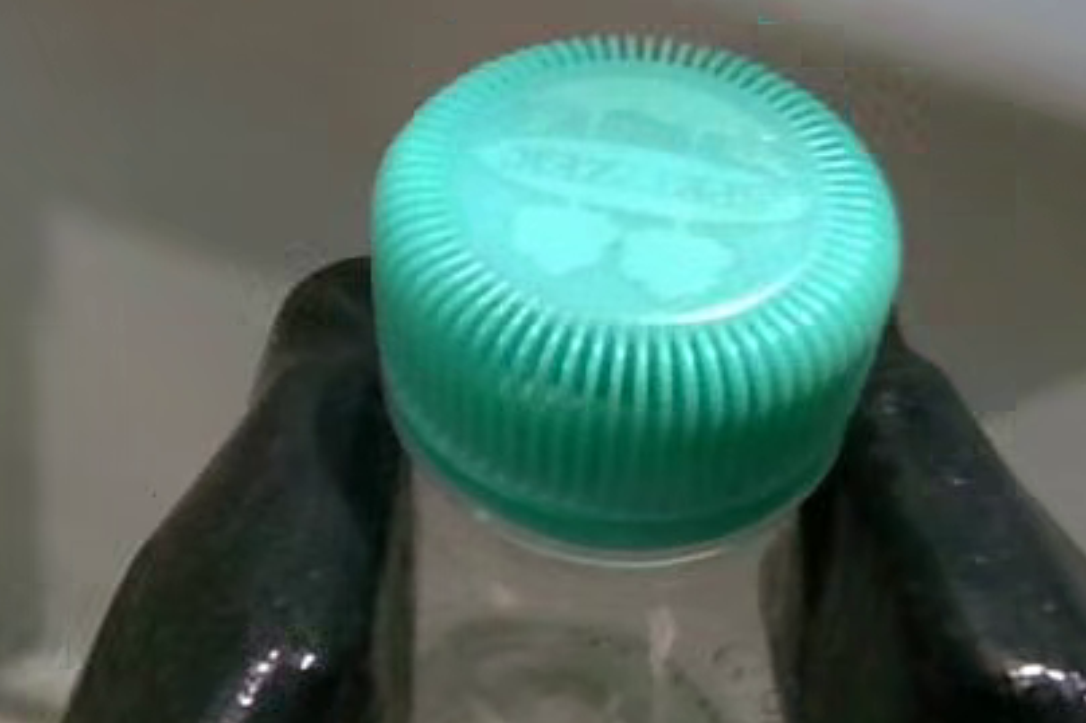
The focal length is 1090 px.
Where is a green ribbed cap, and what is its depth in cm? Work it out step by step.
Pixel: (641, 240)
Opposite edges: (374, 294), (891, 294)
Apparent size = 891 - 374 = 517 px
Actual size ~ 3.2 cm
Distance from the camera = focal length * actual size / apparent size = 1090 * 3.2 / 517 = 6.7 cm
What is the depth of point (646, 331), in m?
0.060
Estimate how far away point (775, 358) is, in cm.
6.1
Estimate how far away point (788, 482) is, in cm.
6.5
